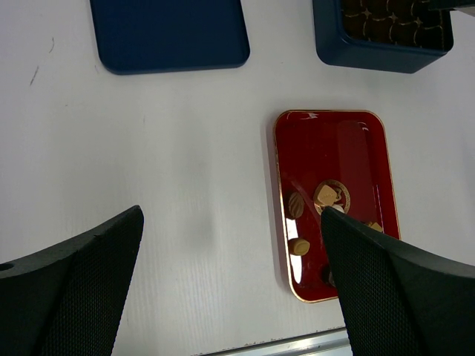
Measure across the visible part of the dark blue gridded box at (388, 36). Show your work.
Actual size ≈ 19.3 cm
Edge pixels: (315, 36), (452, 36)
Size in the image = 452 - 315 = 137 px
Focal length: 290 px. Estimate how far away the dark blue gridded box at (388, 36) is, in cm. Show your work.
Distance from the camera = focal length × actual size / size in the image = 290 × 19.3 / 137 = 40.9 cm
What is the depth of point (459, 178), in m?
0.451
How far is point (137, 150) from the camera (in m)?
0.335
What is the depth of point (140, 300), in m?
0.315
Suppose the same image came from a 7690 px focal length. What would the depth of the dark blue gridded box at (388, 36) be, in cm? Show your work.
Distance from the camera = focal length × actual size / size in the image = 7690 × 19.3 / 137 = 1083.3 cm
